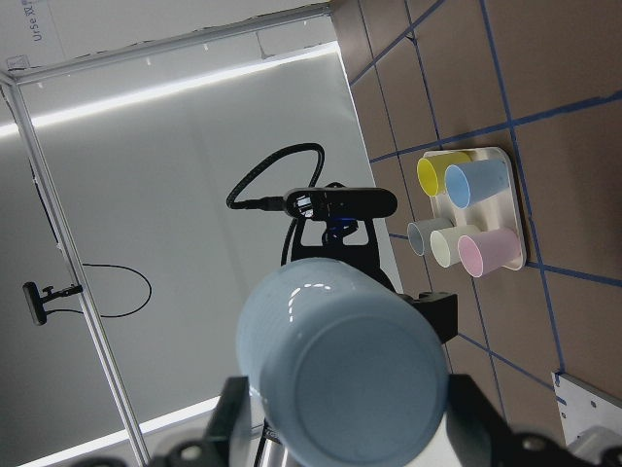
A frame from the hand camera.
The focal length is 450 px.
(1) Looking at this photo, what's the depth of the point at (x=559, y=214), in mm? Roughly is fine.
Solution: about 668mm
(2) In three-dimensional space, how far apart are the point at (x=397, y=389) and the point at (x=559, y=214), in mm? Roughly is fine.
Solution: about 631mm
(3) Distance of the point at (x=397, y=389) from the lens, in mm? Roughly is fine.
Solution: about 141mm
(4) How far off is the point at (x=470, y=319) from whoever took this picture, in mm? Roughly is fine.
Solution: about 1057mm
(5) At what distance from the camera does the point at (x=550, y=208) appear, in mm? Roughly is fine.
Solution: about 683mm
